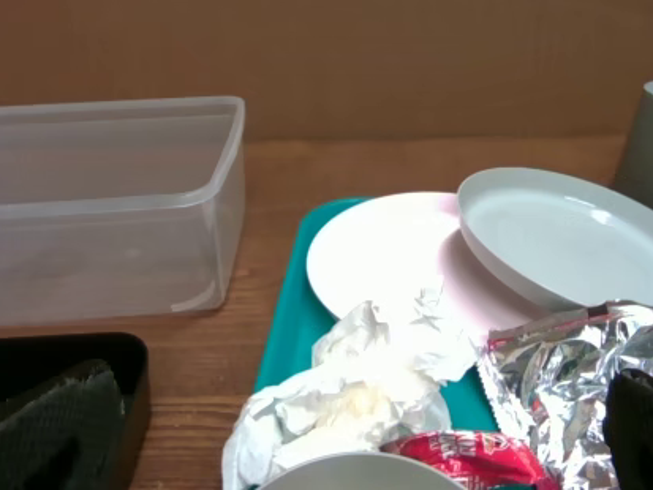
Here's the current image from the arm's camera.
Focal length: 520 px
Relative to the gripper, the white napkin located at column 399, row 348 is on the right.
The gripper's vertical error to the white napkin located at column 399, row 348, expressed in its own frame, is 9.8 cm down.
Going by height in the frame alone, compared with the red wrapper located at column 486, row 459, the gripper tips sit higher.
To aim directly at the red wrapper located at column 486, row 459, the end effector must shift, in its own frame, down.
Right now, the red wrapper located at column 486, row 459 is 17.4 cm from the gripper tips.
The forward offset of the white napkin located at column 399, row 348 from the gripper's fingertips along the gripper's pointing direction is 12.1 cm.
